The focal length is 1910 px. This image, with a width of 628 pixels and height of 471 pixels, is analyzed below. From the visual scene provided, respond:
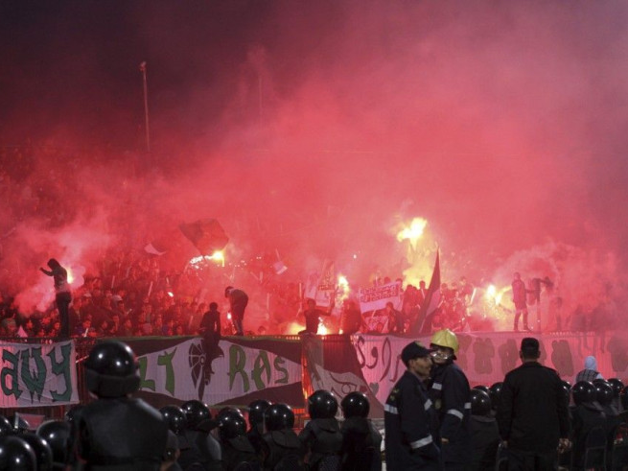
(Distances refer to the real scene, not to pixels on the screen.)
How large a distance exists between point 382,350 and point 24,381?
721 cm

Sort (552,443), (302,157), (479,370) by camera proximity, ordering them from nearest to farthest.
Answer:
1. (552,443)
2. (479,370)
3. (302,157)

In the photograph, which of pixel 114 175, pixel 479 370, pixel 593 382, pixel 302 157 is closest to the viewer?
pixel 593 382

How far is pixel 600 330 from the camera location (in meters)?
34.9

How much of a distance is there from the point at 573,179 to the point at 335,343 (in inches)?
1057

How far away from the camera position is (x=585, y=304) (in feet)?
158

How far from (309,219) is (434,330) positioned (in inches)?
739

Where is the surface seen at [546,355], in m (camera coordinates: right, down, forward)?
(4.07, 2.09, 33.40)

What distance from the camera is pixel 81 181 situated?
152ft

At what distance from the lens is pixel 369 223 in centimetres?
5860

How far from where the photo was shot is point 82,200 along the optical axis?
45003mm

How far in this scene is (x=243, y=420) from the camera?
54.4 feet

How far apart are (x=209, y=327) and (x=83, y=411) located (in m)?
17.8

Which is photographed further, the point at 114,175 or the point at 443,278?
the point at 443,278

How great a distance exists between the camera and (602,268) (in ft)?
174

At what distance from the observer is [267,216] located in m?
55.0

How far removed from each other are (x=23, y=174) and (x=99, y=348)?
36568 mm

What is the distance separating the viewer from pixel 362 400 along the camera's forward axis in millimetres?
16674

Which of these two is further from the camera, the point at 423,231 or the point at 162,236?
the point at 423,231

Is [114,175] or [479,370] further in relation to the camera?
[114,175]

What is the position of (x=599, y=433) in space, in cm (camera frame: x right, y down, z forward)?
(268, 185, 1797)

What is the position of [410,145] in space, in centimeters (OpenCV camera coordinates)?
(298, -277, 5886)

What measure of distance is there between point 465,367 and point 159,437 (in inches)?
893
